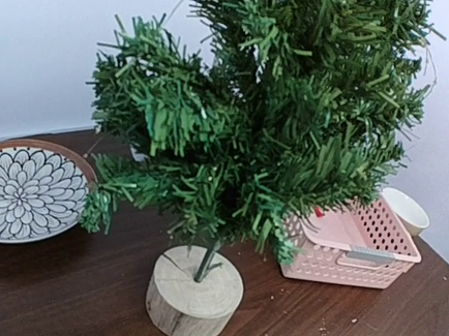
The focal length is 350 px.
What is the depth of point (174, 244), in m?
0.444
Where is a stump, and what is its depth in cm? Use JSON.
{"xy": [192, 311], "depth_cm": 31.3}
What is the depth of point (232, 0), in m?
0.150
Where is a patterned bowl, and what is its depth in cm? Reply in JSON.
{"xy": [16, 190], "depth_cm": 41.9}
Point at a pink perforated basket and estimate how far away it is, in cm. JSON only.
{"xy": [330, 244], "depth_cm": 39.8}
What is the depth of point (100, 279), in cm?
37.0
